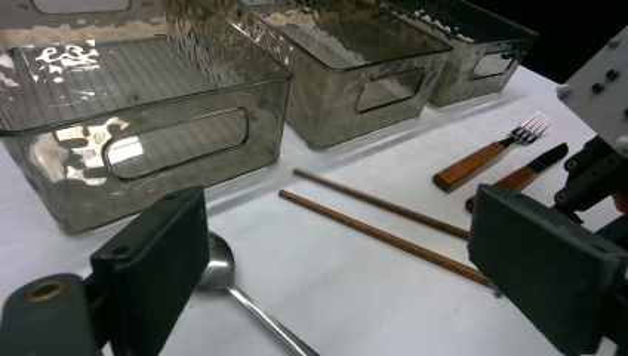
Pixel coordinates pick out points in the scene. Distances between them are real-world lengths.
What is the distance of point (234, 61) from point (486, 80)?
30.0 centimetres

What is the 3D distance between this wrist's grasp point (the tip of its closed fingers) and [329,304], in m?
0.095

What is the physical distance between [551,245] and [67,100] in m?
0.340

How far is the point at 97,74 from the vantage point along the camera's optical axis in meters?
0.305

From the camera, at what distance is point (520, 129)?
1.175ft

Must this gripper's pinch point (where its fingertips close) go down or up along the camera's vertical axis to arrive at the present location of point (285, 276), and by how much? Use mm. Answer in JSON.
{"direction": "down", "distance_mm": 51}

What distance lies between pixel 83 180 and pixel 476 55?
0.359 m

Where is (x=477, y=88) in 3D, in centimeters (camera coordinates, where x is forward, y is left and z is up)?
(38.7, -19.8, 10.9)

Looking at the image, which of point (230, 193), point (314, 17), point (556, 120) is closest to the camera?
point (230, 193)

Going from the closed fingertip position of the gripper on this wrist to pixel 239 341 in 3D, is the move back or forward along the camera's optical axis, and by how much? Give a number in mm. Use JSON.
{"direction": "forward", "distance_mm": 48}

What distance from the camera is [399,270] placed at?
0.678 feet

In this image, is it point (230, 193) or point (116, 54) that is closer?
point (230, 193)

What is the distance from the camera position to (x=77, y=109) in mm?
265

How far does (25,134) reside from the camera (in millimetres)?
137

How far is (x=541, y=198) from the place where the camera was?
286mm

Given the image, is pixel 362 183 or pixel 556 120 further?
pixel 556 120

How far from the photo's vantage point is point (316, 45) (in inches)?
17.60

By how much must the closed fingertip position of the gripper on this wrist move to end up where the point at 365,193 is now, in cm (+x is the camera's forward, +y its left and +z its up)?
(13.9, -3.0, -0.5)

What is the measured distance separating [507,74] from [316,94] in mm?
297

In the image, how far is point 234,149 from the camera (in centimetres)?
21.9

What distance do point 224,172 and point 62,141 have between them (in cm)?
9.7

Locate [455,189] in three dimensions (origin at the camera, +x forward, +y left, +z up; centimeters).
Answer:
(27.3, -12.0, -0.9)

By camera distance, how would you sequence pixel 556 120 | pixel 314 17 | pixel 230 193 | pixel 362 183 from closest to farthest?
pixel 230 193 < pixel 362 183 < pixel 556 120 < pixel 314 17

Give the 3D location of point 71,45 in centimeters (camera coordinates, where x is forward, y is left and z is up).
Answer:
(33.6, 25.5, 14.0)

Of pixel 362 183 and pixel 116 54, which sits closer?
pixel 362 183

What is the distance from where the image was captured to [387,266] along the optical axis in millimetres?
208

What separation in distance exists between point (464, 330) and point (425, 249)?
53 millimetres
